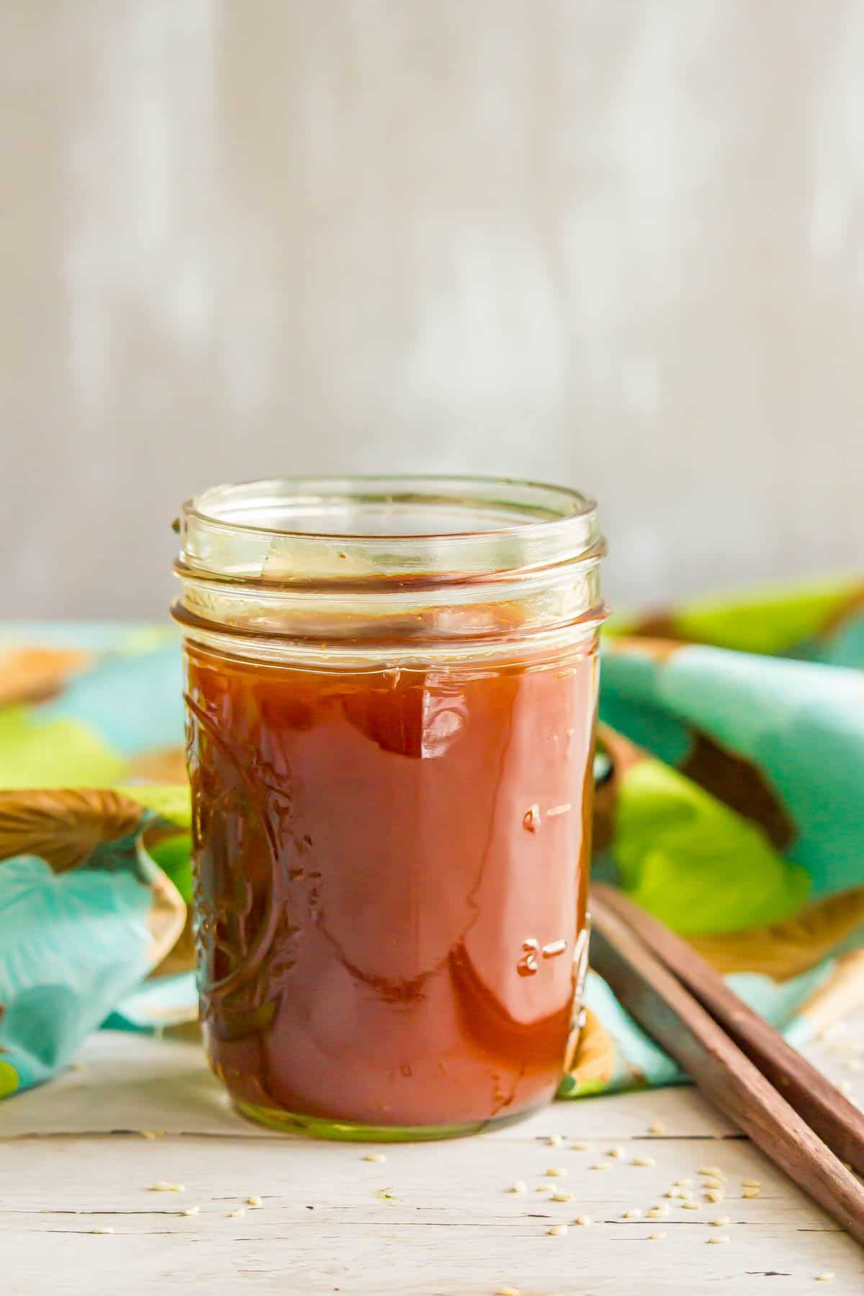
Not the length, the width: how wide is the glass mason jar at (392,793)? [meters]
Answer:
0.063 m
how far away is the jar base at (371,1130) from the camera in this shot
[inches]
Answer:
13.1 in
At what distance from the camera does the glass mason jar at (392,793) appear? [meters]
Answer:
0.318 m
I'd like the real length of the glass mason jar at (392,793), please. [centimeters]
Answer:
10.5 cm
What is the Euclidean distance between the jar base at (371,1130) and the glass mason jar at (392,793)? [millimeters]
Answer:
58 mm
